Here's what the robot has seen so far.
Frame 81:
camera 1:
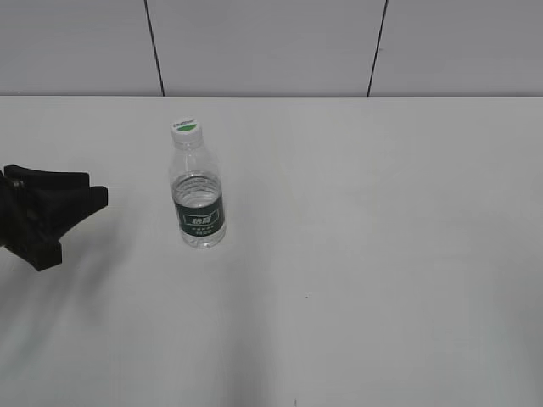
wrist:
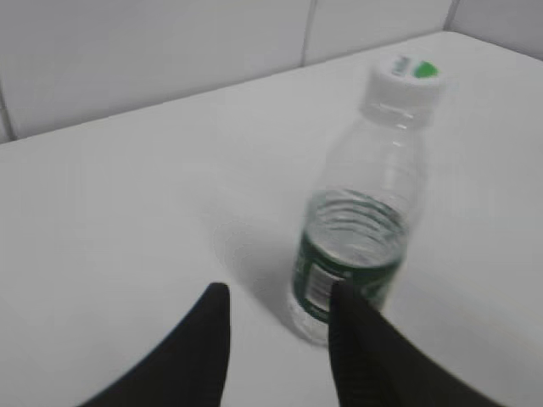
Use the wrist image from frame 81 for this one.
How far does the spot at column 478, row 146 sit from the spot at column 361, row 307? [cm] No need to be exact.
42 cm
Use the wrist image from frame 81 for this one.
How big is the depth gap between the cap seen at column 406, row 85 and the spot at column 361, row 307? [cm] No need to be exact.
7 cm
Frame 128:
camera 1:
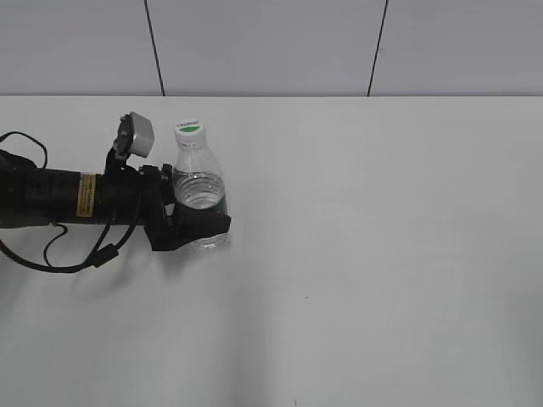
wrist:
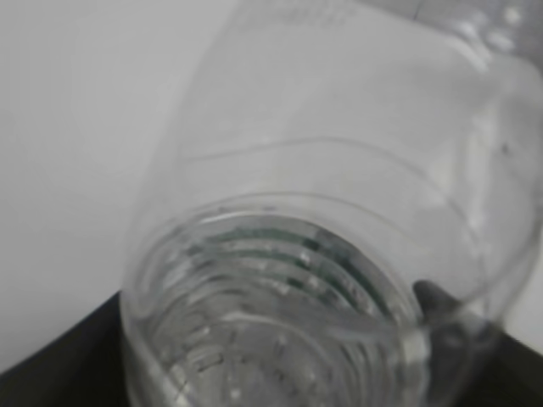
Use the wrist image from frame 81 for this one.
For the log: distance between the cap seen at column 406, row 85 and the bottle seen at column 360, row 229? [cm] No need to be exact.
7 cm
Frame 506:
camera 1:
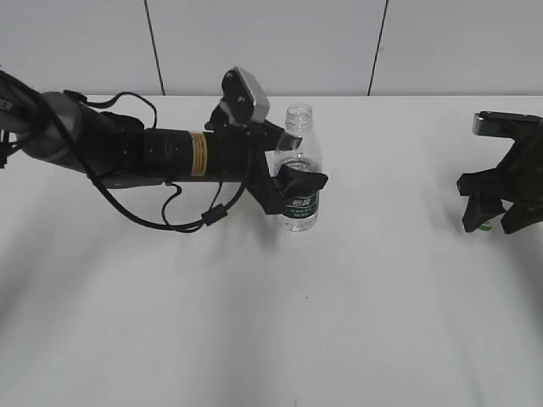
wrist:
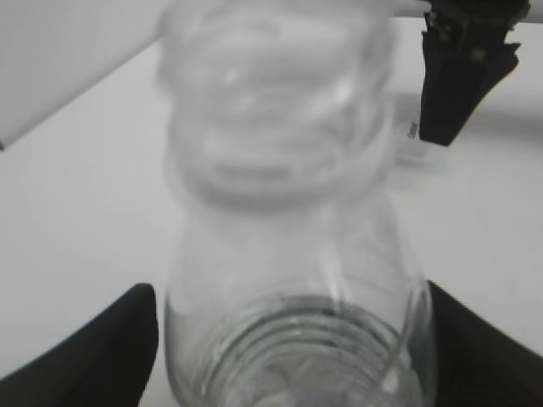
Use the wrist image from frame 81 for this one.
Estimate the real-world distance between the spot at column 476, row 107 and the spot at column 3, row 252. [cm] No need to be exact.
53 cm
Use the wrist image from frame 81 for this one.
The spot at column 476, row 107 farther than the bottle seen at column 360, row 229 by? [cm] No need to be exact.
34 cm
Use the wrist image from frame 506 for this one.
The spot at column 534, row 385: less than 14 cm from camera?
yes
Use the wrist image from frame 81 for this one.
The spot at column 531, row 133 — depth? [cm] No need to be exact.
49 cm
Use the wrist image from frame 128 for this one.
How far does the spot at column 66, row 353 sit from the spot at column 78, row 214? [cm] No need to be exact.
11 cm
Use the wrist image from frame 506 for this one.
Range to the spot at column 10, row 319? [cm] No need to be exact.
22 cm
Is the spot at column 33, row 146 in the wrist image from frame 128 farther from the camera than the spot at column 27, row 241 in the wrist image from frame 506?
no
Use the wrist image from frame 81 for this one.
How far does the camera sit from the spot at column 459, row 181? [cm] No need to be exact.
40 cm
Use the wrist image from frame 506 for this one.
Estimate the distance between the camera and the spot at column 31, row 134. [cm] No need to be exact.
37 cm
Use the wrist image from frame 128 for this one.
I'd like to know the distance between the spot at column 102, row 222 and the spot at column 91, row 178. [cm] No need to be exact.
3 cm
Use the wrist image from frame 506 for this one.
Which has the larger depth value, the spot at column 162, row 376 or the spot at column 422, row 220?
the spot at column 422, row 220
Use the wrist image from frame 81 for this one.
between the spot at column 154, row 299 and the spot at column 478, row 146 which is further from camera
the spot at column 478, row 146
